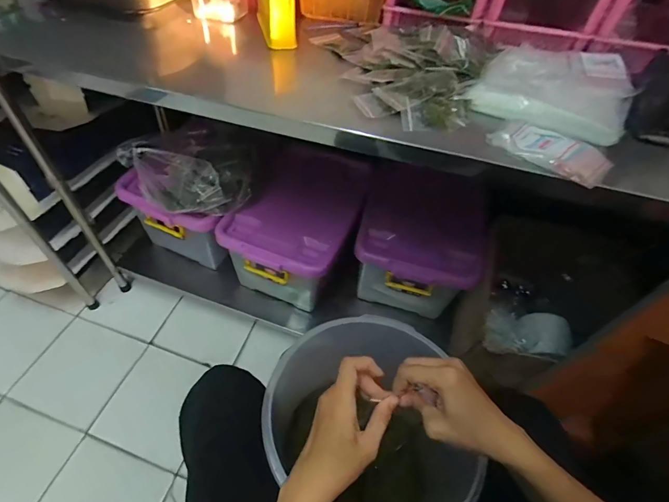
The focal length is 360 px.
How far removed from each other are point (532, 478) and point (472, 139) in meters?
0.43

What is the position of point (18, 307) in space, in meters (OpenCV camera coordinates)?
(-1.161, 0.210, 1.213)

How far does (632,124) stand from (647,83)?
0.294 feet

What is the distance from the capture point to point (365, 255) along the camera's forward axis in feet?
3.44

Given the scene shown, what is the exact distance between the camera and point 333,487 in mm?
313

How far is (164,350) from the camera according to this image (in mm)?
1154

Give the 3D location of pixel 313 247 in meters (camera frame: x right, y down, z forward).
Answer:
(-0.065, -0.006, 1.028)

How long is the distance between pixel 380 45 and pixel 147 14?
0.54 meters

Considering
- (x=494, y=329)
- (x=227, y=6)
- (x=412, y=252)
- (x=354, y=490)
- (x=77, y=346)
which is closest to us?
(x=354, y=490)

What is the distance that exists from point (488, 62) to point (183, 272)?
3.708 feet

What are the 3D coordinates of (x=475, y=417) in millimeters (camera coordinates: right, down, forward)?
(127, 153, 332)

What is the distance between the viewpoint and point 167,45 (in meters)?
0.83

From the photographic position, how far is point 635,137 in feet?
1.99

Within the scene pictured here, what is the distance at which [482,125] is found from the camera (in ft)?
1.87

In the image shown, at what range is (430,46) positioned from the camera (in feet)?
2.12

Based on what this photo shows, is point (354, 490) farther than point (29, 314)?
No

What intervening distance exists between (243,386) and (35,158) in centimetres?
83.1

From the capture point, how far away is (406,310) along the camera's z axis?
1206mm

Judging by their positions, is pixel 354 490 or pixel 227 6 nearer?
pixel 354 490

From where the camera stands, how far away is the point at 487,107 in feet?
2.05

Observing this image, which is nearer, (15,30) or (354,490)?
(354,490)

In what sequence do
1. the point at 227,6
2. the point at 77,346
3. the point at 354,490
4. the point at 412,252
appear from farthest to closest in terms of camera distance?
the point at 77,346 → the point at 412,252 → the point at 227,6 → the point at 354,490

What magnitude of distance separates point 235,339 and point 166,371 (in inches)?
9.52
